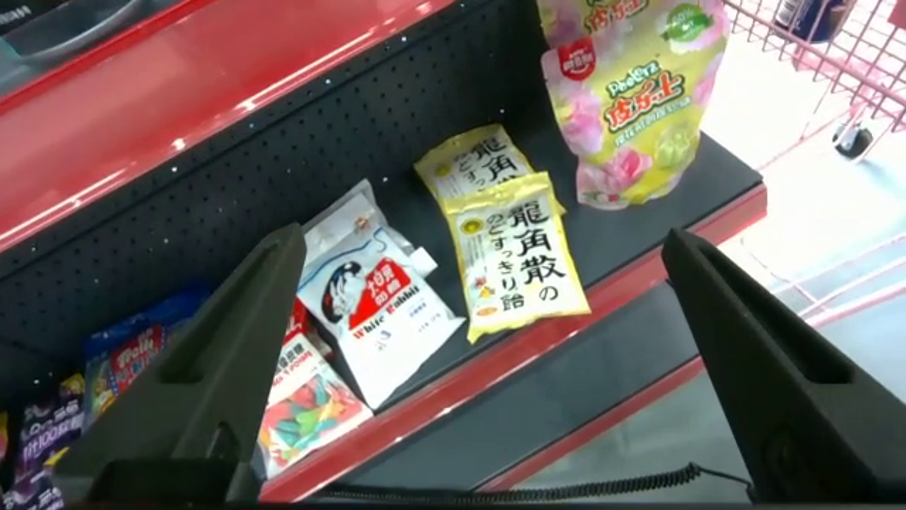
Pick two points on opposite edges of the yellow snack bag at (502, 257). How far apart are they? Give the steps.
Physical size ~ 12.2 cm
Edges: (460, 268), (565, 241)
Size in pixels = sqrt((565 - 460)**2 + (268 - 241)**2) = 108 px
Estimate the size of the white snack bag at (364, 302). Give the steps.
Physical size ~ 17.9 cm
Edges: (321, 252), (419, 366)
Size in pixels = sqrt((419 - 321)**2 + (366 - 252)**2) = 150 px
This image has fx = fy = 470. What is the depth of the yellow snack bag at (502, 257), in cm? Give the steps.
Distance = focal length * physical size / size in pixels = 470 * 12.2 / 108 = 53.1 cm
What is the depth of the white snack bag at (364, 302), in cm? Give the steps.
Distance = focal length * physical size / size in pixels = 470 * 17.9 / 150 = 56.1 cm
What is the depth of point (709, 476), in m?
0.844
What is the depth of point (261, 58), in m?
0.165
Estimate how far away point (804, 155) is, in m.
1.069
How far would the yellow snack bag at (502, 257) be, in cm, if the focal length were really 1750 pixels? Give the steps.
Distance = focal length * physical size / size in pixels = 1750 * 12.2 / 108 = 197.7 cm
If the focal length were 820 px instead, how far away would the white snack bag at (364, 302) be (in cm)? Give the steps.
Distance = focal length * physical size / size in pixels = 820 * 17.9 / 150 = 97.9 cm
